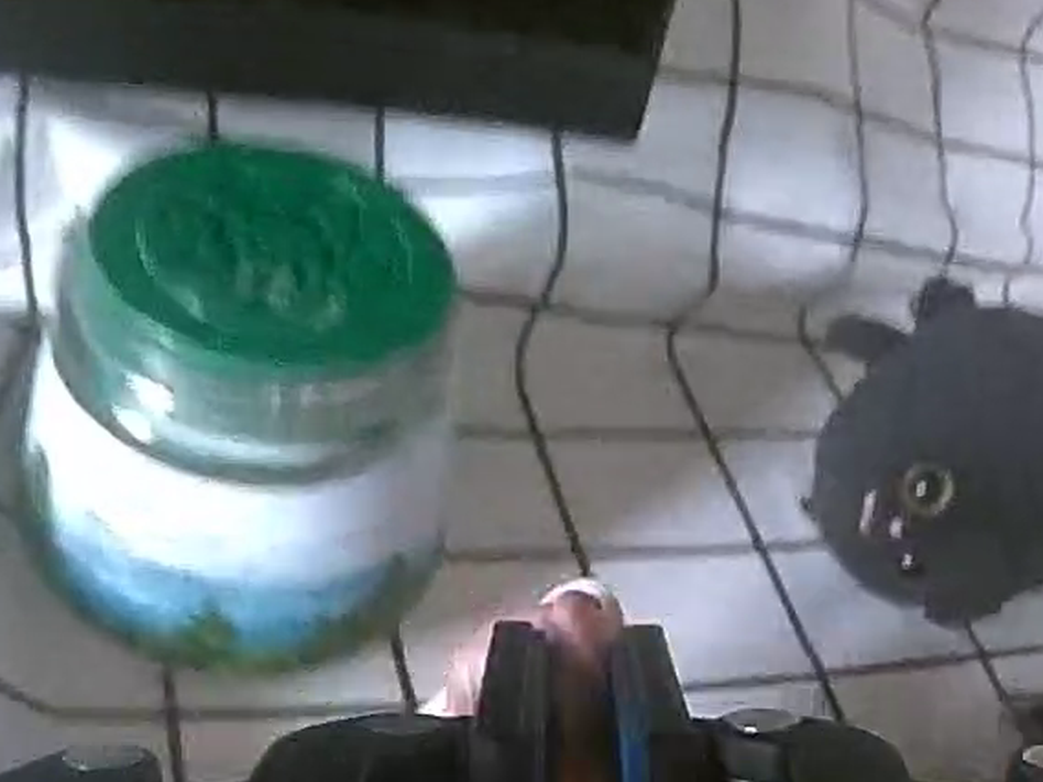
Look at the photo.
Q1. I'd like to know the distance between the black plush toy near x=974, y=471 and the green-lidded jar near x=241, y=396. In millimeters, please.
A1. 153 millimeters

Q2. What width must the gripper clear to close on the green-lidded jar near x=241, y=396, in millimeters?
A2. 69 millimeters

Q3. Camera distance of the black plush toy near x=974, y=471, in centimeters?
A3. 27.5 centimeters

